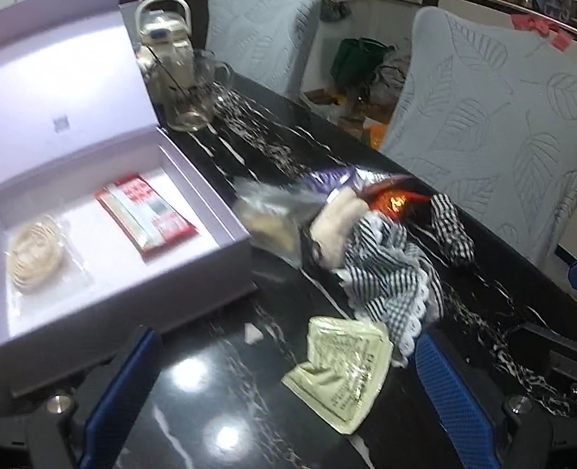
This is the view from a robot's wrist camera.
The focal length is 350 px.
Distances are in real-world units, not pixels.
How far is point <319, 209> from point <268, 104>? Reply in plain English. Between point <319, 209> and point <268, 104>, the distance is 13.7 inches.
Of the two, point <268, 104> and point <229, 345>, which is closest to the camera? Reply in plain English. In the comparison between point <268, 104> and point <229, 345>, the closer to the camera is point <229, 345>.
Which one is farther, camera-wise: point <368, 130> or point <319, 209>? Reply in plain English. In this photo, of point <368, 130> and point <319, 209>, the more distant one is point <368, 130>.
